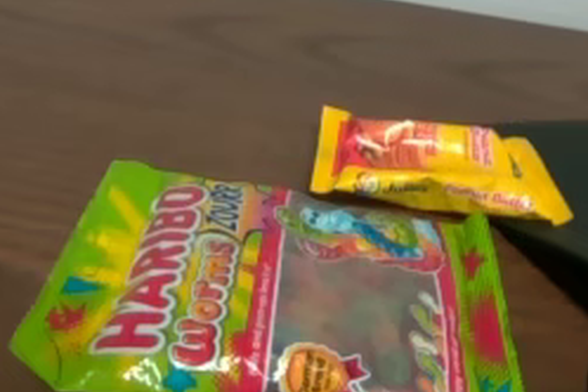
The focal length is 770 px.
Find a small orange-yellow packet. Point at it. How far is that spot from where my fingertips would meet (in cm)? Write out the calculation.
Where the fingertips would meet: at (222, 359), depth: about 9.5 cm
Small orange-yellow packet: at (421, 166), depth: about 37.6 cm
Ahead = object depth - fingertip depth = 37.6 - 9.5 = 28.1 cm
Right of the fingertips: about 9.4 cm
Down from the fingertips: about 0.4 cm
Distance = sqrt(ahead^2 + right^2 + down^2) = sqrt(28.1^2 + 9.4^2 + 0.4^2) = 29.6 cm
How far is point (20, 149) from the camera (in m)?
0.390
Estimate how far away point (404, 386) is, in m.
0.274
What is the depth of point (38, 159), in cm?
38.6
